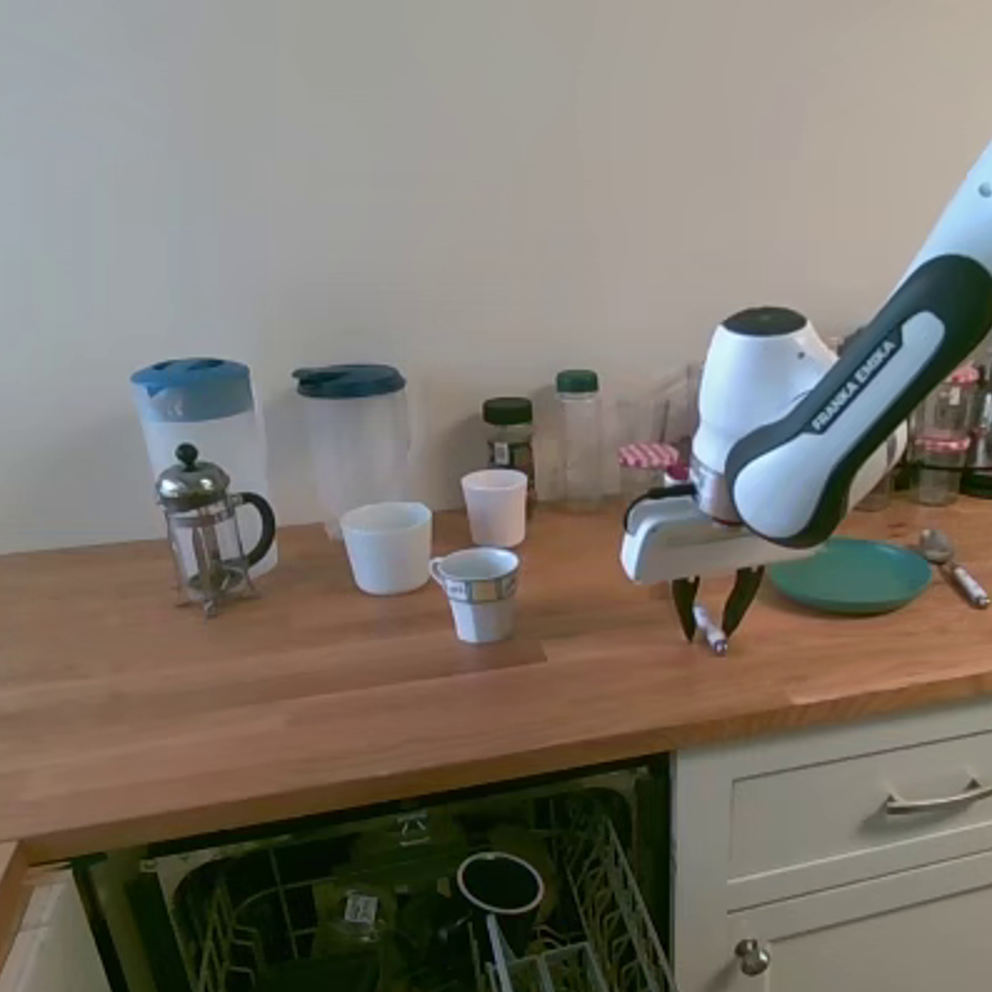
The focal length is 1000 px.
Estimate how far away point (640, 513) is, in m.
0.892
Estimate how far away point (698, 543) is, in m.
0.921
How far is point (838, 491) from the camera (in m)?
0.715
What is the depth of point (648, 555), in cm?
90.9
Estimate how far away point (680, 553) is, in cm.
92.1
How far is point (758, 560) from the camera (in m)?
0.962
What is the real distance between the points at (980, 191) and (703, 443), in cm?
31.4
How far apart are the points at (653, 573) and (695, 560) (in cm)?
4.2
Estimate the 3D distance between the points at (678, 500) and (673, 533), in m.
0.030
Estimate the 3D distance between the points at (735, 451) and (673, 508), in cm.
15.7
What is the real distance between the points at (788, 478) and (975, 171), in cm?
22.9
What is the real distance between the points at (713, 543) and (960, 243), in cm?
37.4
